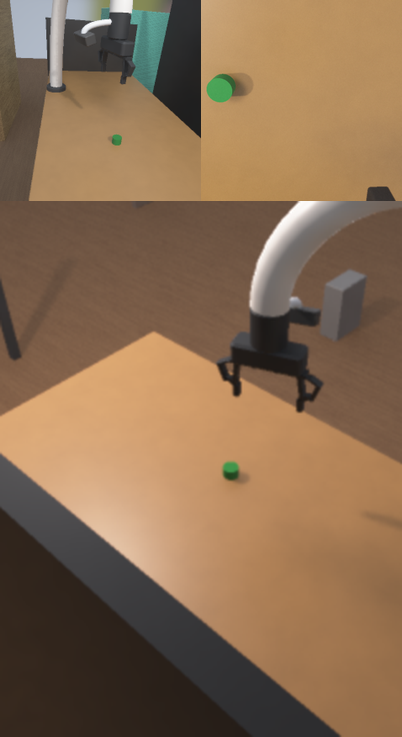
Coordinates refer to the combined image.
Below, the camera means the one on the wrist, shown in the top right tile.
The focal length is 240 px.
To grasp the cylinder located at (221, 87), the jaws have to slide left.
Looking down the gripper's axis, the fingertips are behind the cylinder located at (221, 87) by 16.4 cm.
